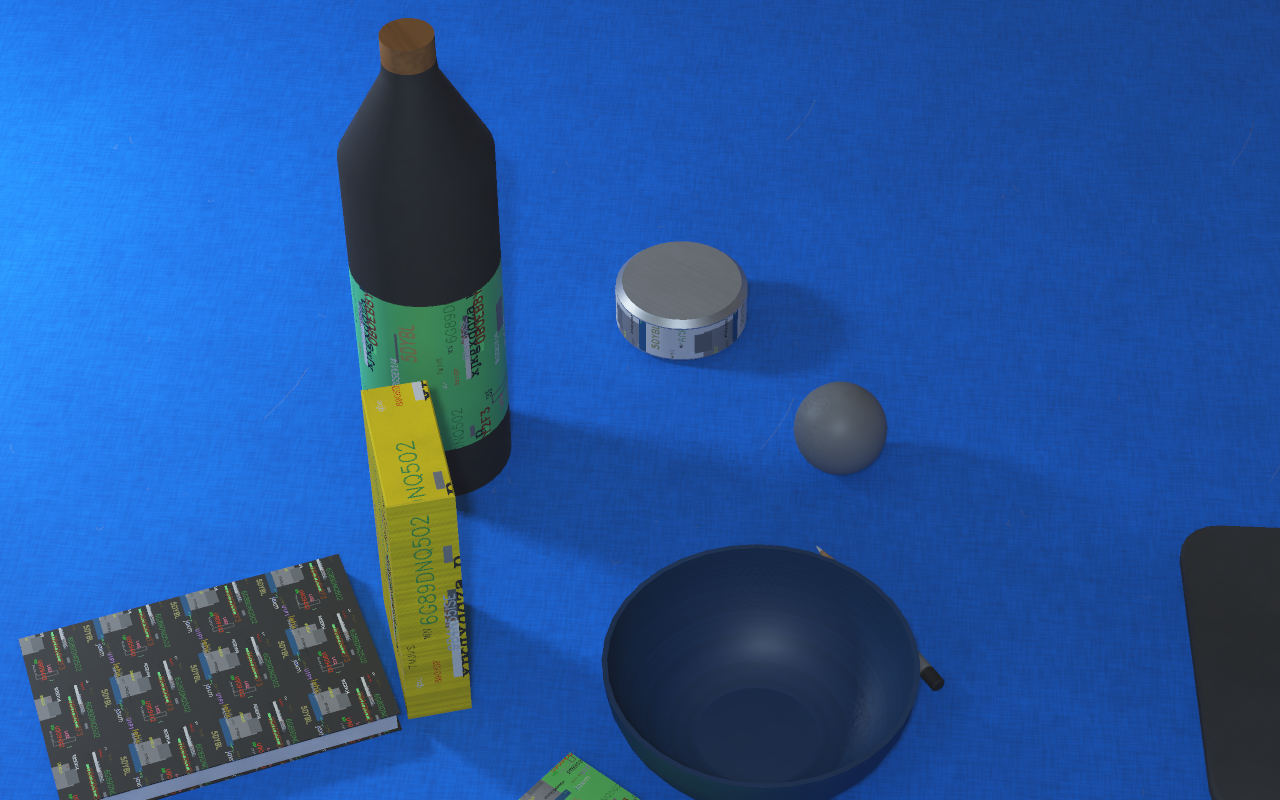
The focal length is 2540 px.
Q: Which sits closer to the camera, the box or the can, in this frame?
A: The box.
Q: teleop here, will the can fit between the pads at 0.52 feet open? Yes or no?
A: Yes.
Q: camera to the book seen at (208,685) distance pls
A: About 4.7 feet.
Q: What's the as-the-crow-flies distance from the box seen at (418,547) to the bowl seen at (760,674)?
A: About 0.7 feet.
